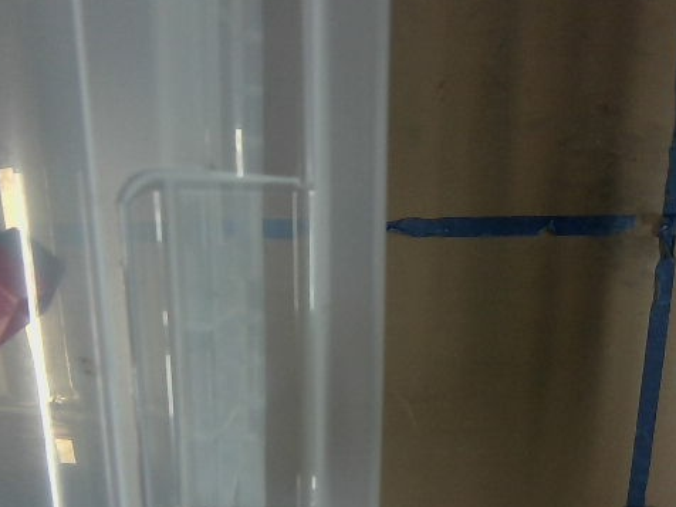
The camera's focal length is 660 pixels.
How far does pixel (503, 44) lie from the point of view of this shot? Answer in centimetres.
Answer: Approximately 30 centimetres.
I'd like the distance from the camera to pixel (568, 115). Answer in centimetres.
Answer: Approximately 31 centimetres.
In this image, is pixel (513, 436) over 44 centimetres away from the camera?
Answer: No.
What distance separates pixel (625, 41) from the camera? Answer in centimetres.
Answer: Approximately 30 centimetres.
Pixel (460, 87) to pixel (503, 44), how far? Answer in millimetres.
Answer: Approximately 27 millimetres.
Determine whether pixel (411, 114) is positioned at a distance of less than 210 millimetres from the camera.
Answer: No.
